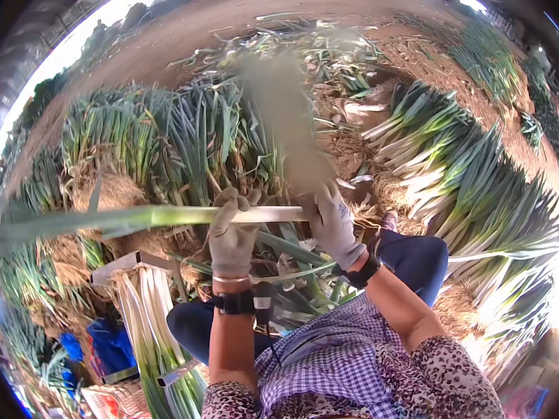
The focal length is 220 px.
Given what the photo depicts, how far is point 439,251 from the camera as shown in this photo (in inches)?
16.50

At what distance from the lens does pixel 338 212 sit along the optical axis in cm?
32.3

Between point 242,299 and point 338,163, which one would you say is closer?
point 242,299

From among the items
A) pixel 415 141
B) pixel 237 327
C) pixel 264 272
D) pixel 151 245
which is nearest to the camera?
pixel 237 327

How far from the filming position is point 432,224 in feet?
2.708

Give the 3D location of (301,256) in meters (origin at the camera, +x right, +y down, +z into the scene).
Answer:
(0.071, 0.157, 0.702)

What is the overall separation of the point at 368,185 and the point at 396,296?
74.6 centimetres

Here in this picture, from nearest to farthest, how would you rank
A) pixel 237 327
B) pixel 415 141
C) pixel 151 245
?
pixel 237 327
pixel 151 245
pixel 415 141

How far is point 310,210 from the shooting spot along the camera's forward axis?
13.74 inches

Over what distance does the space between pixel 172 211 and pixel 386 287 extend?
1.163 feet

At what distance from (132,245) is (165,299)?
1.068 feet

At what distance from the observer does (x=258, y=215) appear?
0.342 metres

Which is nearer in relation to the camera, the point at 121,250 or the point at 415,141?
the point at 121,250

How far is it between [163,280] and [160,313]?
0.383 feet

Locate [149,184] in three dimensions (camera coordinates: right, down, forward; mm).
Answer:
(-618, -121, 879)

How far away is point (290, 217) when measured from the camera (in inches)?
14.37

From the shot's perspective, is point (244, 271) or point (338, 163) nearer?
point (244, 271)

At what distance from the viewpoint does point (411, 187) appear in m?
0.872

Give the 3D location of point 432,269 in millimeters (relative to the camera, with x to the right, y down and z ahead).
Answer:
(372, 148, 412)

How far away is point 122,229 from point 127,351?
0.848 metres

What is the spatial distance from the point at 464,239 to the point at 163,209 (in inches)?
46.55

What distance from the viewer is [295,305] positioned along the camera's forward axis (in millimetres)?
632

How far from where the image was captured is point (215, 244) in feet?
1.021
